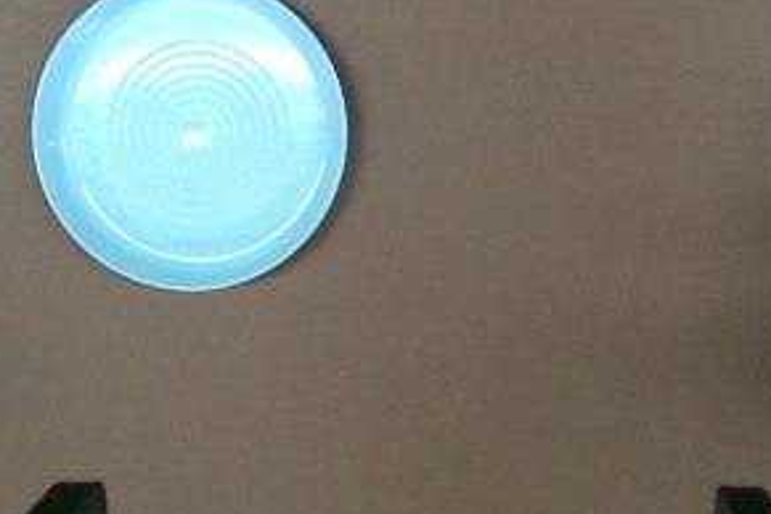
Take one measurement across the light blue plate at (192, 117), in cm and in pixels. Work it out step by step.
Actual size ≈ 18.5 cm
Edge pixels: (33, 132), (345, 132)
Size in pixels = 345 - 33 = 312 px
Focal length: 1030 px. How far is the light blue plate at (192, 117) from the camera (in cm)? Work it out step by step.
Distance = focal length × actual size / size in pixels = 1030 × 18.5 / 312 = 61.1 cm
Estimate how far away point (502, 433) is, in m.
0.619
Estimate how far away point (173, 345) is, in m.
0.621
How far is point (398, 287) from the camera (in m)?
0.617
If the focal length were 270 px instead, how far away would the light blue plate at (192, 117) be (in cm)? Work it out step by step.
Distance = focal length × actual size / size in pixels = 270 × 18.5 / 312 = 16.0 cm
